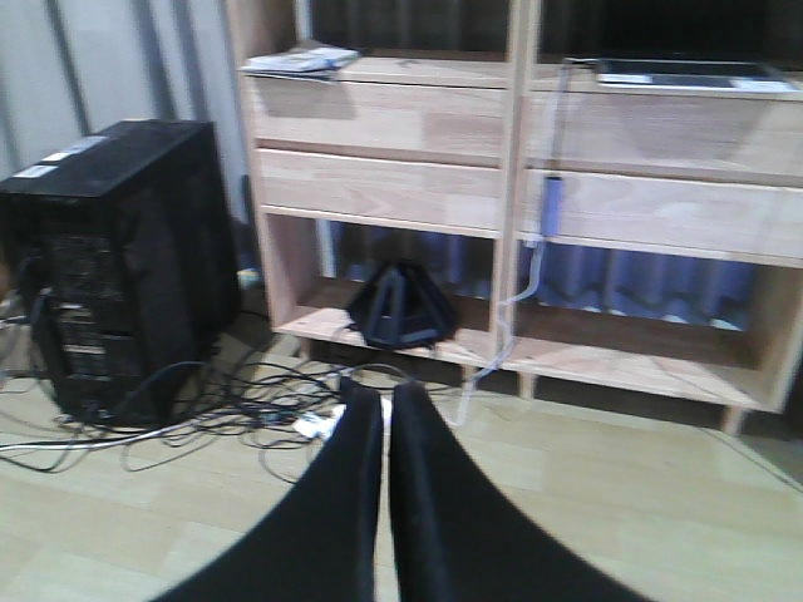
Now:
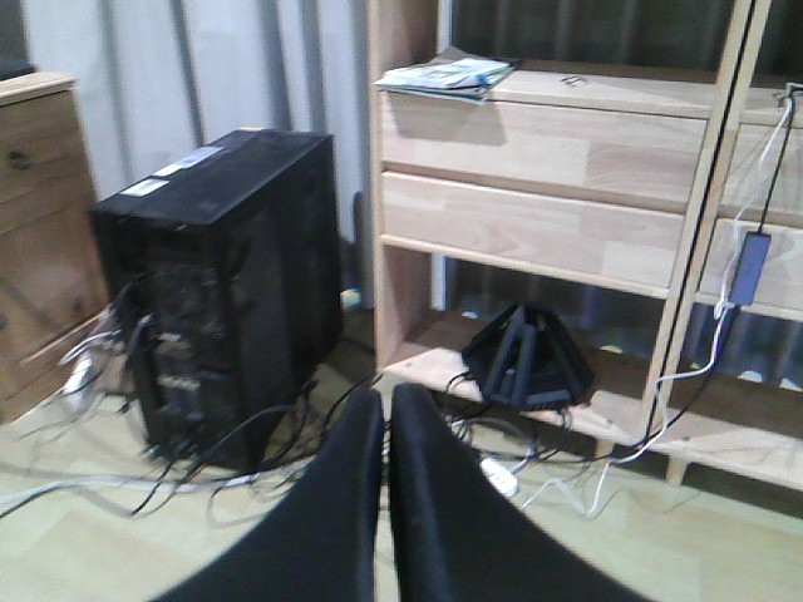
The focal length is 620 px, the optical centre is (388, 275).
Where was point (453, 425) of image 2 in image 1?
[345, 372]
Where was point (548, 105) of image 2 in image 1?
[387, 83]
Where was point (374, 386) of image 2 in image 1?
[272, 347]
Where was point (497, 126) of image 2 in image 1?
[347, 102]
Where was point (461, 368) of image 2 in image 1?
[347, 321]
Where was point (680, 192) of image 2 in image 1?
[494, 149]
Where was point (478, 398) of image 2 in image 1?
[362, 343]
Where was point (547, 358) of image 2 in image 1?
[416, 303]
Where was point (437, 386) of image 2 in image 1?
[326, 338]
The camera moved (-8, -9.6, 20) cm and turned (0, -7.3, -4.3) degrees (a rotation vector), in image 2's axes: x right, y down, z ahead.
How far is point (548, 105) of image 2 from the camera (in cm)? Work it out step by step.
Match in image 1: (387, 83)
Lens distortion: small
Corrected for the turn = (387, 83) rotated by (0, 7.3, 4.3) degrees = (481, 85)
Shift in x = 481 - 548 = -67 px
Pixels from centre = 481 - 388 = 93 px
Depth = (focal length × move right - pixels from centre × move ahead) / shift = (620 × (-8) - 93 × 20) / (-67) = (-4960 - 1860) / (-67) = -6820 / (-67) = 101.8 cm
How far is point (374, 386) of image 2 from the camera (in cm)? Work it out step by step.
Match in image 1: (272, 347)
Lens distortion: small
Corrected for the turn = (272, 347) rotated by (0, 7.3, 4.3) degrees = (347, 340)
Shift in y = 340 - 386 = -46 px
Pixels from centre = 340 - 275 = 65 px
Depth = (focal length × move down - pixels from centre × move ahead) / shift = (620 × (-9.6) - 65 × 20) / (-46) = (-5952 - 1300) / (-46) = -7252 / (-46) = 157.7 cm
